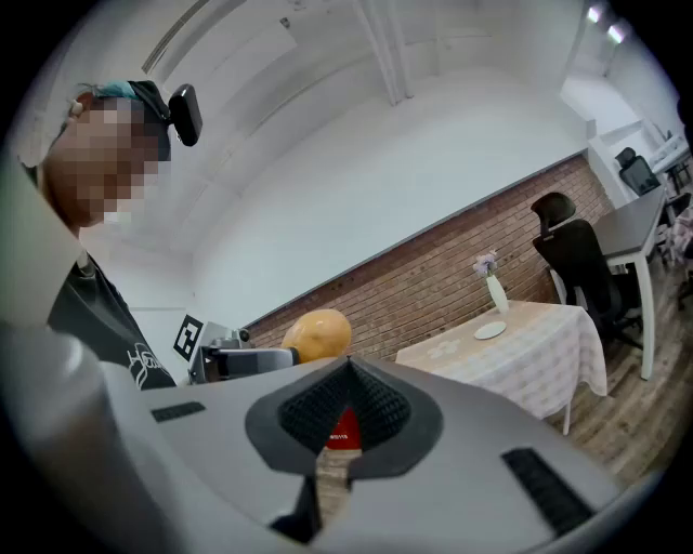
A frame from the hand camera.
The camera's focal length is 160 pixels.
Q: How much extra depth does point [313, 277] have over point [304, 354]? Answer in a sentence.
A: Point [313, 277] is 120.3 centimeters farther back.
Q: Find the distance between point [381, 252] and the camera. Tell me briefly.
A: Around 117.9 centimeters.
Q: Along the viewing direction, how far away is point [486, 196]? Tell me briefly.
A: Estimated at 90.5 centimeters.
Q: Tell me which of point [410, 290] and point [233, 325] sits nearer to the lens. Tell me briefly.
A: Closer: point [410, 290]
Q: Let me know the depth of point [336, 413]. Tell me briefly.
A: Somewhere near 8.8 centimeters.
